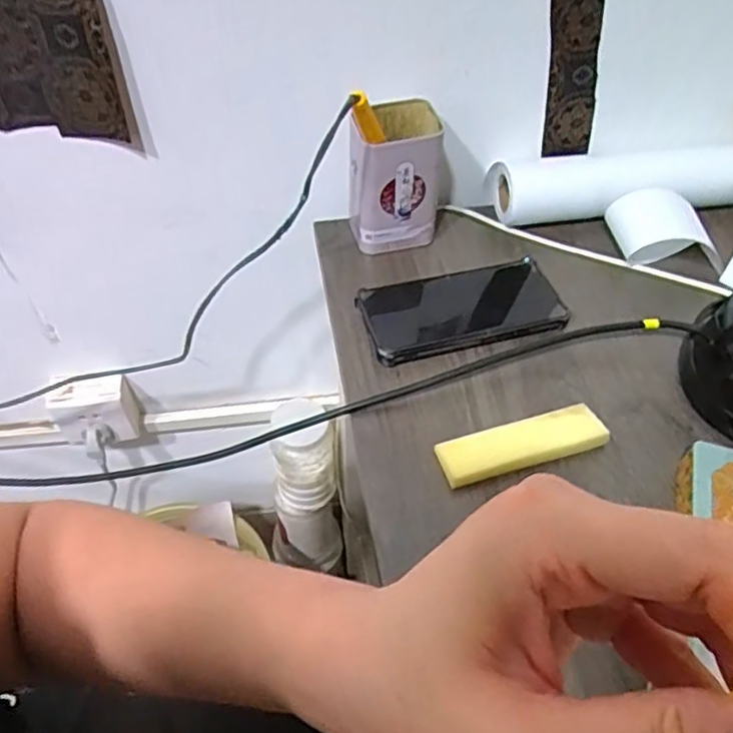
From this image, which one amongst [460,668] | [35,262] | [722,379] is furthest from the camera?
[35,262]

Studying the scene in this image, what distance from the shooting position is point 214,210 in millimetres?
661

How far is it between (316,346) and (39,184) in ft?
1.139

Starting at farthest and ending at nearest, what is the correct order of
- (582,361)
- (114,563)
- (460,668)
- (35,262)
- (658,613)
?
(35,262)
(582,361)
(114,563)
(658,613)
(460,668)

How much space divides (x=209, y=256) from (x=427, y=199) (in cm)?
25.3

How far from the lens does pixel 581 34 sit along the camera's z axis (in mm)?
561

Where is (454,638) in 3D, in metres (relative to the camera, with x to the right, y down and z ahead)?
(0.021, 0.066, 0.161)

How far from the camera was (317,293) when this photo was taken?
0.742 meters

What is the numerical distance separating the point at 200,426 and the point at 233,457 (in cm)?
9.2

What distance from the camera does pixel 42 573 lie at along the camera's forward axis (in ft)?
0.969

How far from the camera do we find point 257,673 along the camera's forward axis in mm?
205

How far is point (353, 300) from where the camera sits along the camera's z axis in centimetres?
55.7

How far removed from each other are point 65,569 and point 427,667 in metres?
0.194

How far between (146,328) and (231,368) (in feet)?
0.385

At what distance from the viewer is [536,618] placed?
0.158m

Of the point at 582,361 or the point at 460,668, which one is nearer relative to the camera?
the point at 460,668

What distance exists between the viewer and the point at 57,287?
0.695 metres

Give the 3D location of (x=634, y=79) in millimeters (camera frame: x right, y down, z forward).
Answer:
(247, -264, 609)

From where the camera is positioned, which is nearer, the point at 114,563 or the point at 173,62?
the point at 114,563

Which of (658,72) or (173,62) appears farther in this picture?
(658,72)

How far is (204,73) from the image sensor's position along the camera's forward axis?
1.692 feet

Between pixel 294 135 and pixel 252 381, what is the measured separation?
322 mm

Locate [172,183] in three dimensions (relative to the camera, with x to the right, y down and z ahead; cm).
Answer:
(-18.4, -17.4, 62.9)
